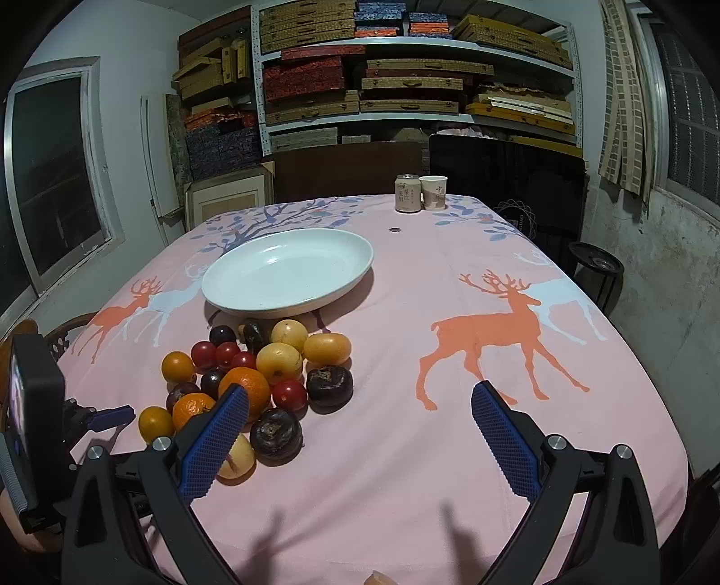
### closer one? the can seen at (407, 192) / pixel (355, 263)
pixel (355, 263)

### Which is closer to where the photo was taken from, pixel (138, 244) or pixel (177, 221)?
pixel (138, 244)

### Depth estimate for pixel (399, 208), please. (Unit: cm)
65.6 cm

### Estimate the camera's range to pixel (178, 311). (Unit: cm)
36.0 cm

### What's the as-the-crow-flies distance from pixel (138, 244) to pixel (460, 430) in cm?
173.0 cm

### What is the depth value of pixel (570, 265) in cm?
141.4 cm

